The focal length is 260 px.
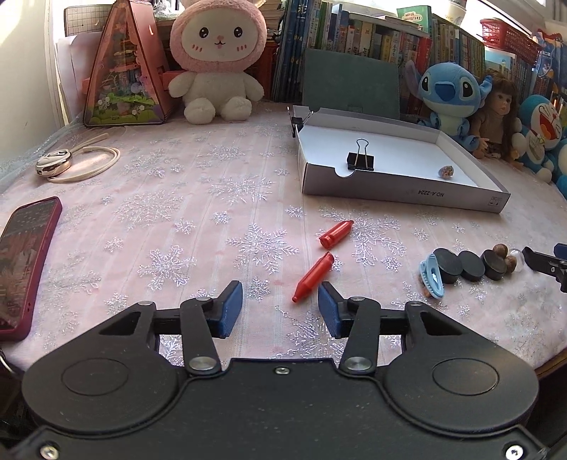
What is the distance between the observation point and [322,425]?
0.040 m

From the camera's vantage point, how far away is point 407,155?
380 millimetres

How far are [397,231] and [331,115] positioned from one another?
275 millimetres

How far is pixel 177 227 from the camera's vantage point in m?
0.210

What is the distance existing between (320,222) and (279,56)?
1.442 ft

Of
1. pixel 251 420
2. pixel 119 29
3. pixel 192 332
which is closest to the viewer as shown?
pixel 251 420

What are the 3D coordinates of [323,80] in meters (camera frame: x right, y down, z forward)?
(0.084, -0.291, 0.478)

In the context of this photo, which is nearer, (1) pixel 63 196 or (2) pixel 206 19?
(1) pixel 63 196

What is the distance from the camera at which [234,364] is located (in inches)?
2.36

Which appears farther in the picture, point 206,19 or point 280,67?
point 280,67

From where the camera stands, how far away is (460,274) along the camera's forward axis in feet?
0.610

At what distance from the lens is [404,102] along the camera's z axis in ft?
1.867

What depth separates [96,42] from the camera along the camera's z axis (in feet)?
1.184

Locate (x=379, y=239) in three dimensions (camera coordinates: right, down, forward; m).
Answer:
(0.087, 0.014, 0.226)

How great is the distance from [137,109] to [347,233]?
418 mm

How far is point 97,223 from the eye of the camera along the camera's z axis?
0.203m

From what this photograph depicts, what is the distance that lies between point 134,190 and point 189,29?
28.5 cm
